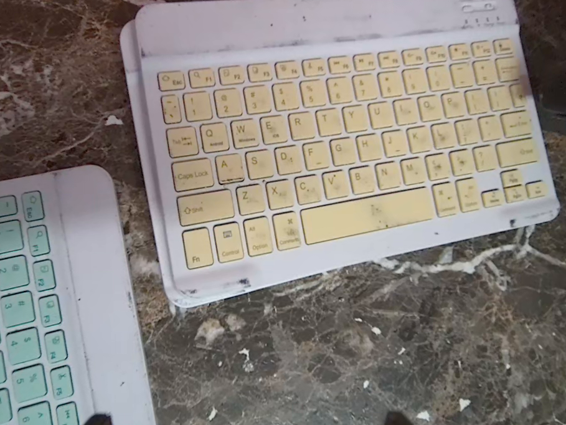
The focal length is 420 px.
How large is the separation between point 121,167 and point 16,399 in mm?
119

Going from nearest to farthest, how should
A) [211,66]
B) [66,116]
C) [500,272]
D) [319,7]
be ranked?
[66,116]
[211,66]
[319,7]
[500,272]

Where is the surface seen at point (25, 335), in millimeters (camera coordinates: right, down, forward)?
(-127, 57, 197)

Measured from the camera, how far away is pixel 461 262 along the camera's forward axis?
0.283 meters

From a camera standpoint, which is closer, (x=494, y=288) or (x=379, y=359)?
(x=379, y=359)

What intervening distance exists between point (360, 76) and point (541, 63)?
5.90 inches

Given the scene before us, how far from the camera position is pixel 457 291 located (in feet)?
0.915

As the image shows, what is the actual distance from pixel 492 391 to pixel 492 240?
8.8cm

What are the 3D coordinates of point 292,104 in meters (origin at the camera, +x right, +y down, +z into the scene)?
(0.005, -0.062, 0.253)

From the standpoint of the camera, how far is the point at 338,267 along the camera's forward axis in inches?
9.83

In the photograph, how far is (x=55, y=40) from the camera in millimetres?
221

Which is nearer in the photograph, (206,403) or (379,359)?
(206,403)

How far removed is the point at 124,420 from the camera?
0.207m

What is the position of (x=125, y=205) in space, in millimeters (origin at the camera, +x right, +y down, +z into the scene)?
(-88, -4, 224)

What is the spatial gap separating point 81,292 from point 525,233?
0.282 m

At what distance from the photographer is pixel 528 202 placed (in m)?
0.283

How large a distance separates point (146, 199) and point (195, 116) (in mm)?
52

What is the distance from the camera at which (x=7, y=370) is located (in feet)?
0.638

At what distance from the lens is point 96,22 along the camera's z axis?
9.03 inches

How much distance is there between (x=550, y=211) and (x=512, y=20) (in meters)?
0.127

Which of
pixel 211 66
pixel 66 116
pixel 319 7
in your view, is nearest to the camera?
pixel 66 116

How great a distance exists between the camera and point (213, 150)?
236mm

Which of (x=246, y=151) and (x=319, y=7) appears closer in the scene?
(x=246, y=151)
